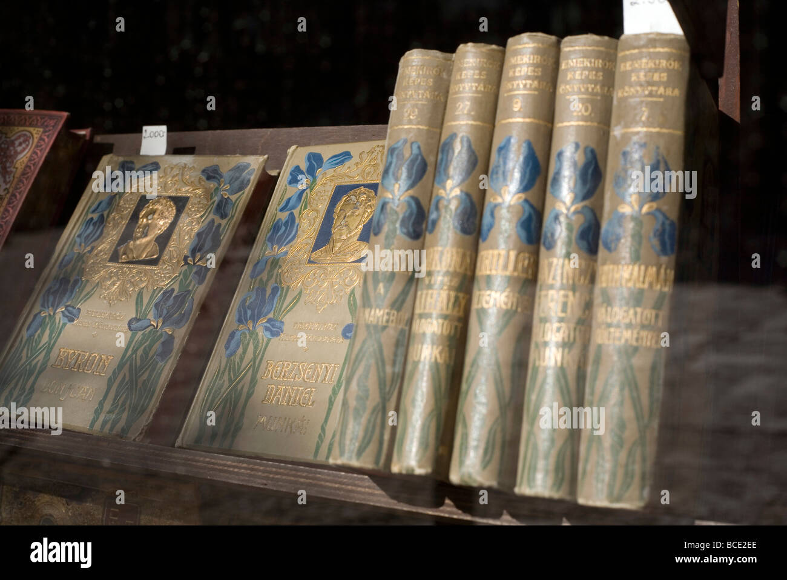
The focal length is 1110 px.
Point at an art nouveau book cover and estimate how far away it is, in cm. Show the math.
Position in the image: (293, 311)
Endpoints: (246, 453), (348, 143)
Size in pixels = √((348 − 246)² + (453 − 143)²) = 326 px
Physical size ≈ 18.0 cm
Distance from the camera = focal length × physical size / size in pixels = 1110 × 18.0 / 326 = 61.3 cm
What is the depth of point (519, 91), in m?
0.508
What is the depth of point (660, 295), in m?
0.465
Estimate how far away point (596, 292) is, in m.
0.476
